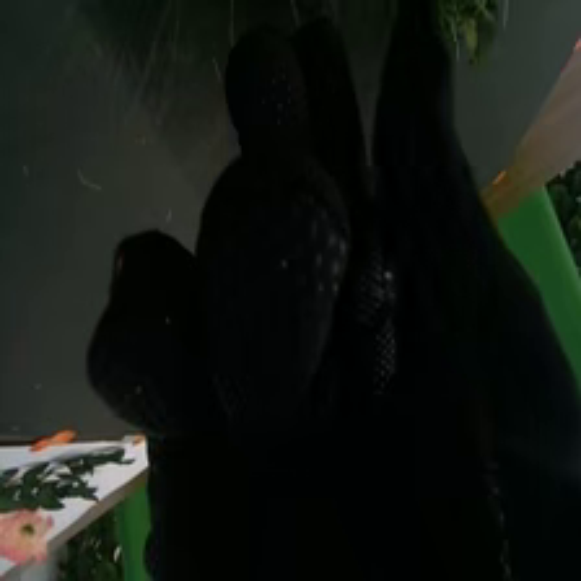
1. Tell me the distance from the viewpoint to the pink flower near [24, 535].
Depth: 29.3 centimetres.
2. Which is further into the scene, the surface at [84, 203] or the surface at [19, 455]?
The surface at [19, 455], by depth.
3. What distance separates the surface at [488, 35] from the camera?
Roughly 15.9 centimetres.
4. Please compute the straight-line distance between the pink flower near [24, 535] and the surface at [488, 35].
It comes to 45.5 centimetres.
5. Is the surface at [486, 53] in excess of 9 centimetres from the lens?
Yes.
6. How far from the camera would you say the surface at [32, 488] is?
Roughly 26.4 centimetres.
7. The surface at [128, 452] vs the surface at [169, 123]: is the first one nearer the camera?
No.
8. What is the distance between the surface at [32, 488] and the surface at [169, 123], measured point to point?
Close to 28.1 centimetres.
